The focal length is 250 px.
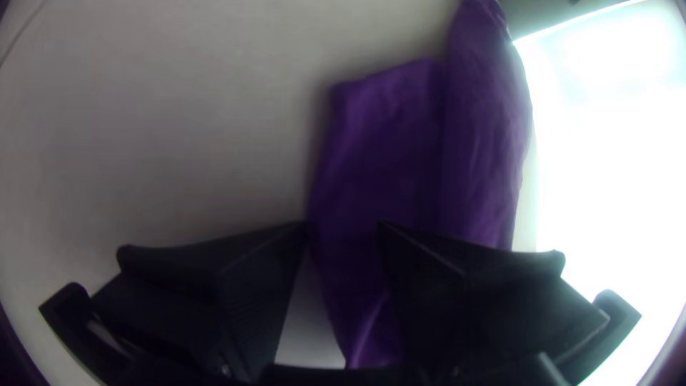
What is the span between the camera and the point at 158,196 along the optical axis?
0.078 m

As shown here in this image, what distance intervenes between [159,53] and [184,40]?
1.4 cm

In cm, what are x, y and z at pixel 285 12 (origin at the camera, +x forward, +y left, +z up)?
(12.5, 3.5, 9.1)

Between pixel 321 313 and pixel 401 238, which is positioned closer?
pixel 401 238

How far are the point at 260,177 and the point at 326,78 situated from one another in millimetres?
68

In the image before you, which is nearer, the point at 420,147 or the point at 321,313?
the point at 321,313

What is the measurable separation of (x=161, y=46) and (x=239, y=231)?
95 mm

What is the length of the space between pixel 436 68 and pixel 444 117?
1.52 inches

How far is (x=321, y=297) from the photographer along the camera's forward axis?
102mm

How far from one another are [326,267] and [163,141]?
3.55 inches

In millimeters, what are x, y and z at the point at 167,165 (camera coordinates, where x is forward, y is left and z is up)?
(82, 72, -1)

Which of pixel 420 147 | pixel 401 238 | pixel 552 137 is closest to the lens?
pixel 401 238

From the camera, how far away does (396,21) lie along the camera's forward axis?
0.618ft

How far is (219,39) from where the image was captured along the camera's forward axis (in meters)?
0.100

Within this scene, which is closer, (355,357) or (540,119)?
(355,357)

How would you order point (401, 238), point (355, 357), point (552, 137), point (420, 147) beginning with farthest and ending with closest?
1. point (552, 137)
2. point (420, 147)
3. point (355, 357)
4. point (401, 238)

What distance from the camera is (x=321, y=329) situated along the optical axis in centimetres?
10.3

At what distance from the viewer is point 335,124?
12.1cm

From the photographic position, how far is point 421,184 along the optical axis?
0.414 feet

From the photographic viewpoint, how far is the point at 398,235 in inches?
3.05

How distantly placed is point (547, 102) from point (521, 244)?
0.621 meters

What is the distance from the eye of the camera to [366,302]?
10.4 centimetres

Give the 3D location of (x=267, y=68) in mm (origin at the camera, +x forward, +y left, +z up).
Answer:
(114, 39, 49)
